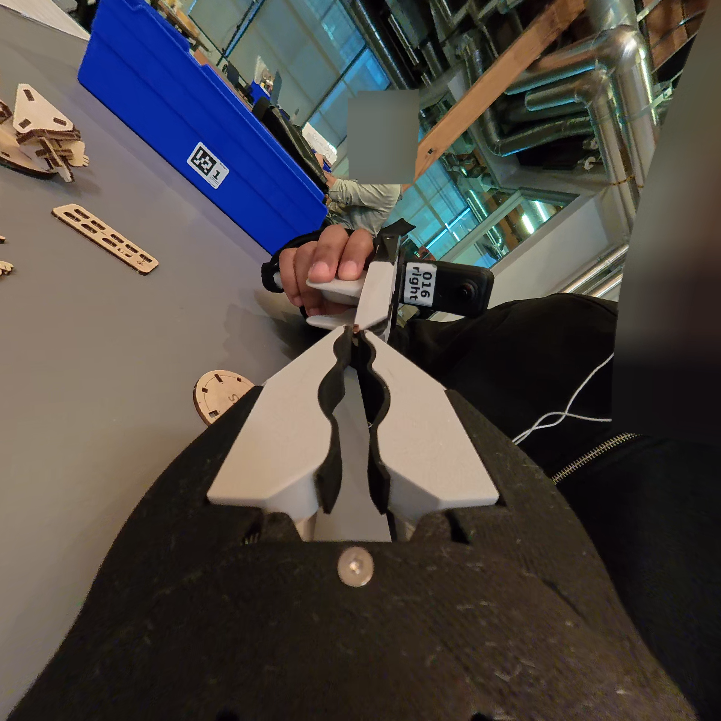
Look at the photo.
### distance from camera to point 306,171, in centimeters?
approx. 146.3 centimeters

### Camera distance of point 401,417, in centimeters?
approx. 8.5 centimeters

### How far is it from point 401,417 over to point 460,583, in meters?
approx. 0.042 meters

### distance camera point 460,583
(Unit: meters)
approx. 0.048 meters

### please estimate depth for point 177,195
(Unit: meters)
approx. 0.323 meters

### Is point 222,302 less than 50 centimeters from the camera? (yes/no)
yes

